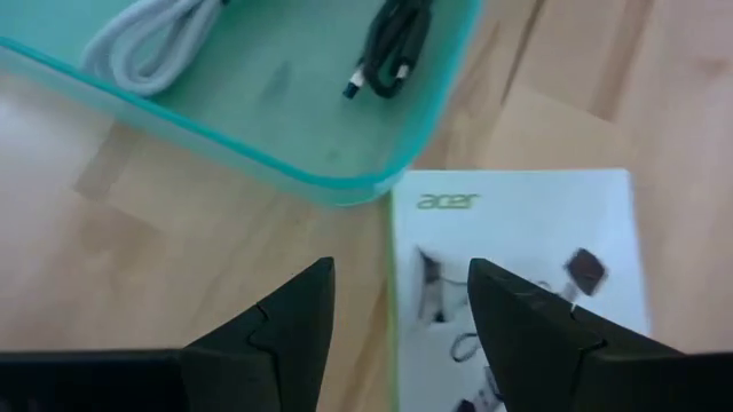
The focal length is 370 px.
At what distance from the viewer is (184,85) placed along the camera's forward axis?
6.39 inches

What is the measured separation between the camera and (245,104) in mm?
162

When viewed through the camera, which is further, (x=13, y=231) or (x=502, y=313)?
(x=13, y=231)

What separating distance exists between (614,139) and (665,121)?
1.18 inches

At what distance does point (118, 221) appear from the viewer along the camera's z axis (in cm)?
14.9

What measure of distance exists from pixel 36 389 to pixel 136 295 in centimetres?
12.3

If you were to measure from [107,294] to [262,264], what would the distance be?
0.196ft

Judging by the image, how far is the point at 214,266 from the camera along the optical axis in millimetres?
148

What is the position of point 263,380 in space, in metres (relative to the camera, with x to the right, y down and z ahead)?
(-0.015, 0.024, 0.053)

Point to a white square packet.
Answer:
[517,229]

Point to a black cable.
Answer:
[389,52]

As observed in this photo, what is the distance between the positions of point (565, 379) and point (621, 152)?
14.5 centimetres

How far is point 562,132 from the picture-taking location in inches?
6.65

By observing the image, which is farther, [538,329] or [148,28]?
[148,28]

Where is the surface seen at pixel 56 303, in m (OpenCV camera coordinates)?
(-0.119, 0.036, 0.140)

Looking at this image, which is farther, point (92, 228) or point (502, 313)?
point (92, 228)

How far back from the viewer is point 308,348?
0.247 feet

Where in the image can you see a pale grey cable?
(150, 46)

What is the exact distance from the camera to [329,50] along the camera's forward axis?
0.563 ft

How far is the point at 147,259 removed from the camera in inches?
5.75
